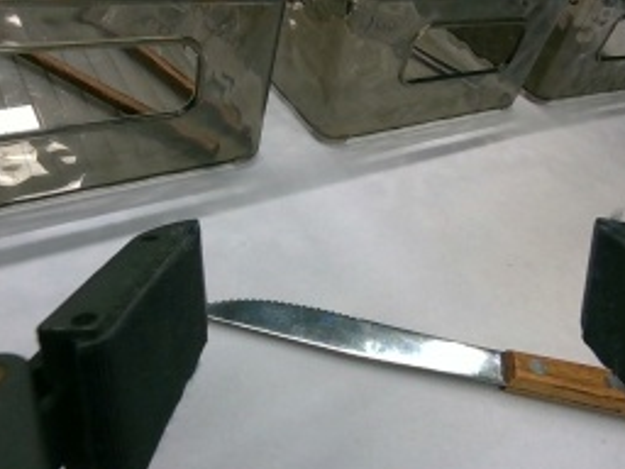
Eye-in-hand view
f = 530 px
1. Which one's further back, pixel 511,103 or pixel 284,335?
Looking at pixel 511,103 and pixel 284,335, the one further back is pixel 511,103.
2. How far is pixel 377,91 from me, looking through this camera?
The depth of pixel 377,91 is 24.9 cm.
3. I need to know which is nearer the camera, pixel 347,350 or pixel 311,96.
Comparing how far pixel 347,350 and pixel 311,96 are from the camera, the nearer is pixel 347,350.
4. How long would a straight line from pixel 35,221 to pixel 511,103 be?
The vector from pixel 35,221 to pixel 511,103 has a length of 26.9 cm.
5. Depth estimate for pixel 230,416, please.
Looking through the camera, pixel 230,416 is about 15.7 cm away.
